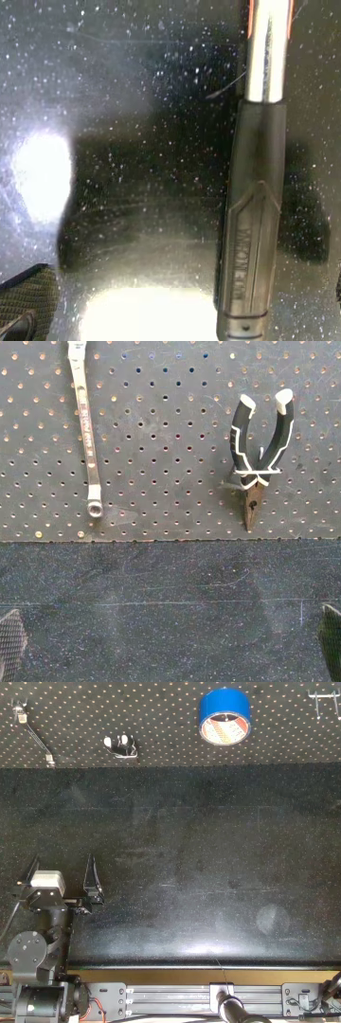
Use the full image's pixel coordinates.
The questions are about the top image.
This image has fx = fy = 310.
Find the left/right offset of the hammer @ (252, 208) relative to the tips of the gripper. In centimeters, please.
1.5 cm to the right
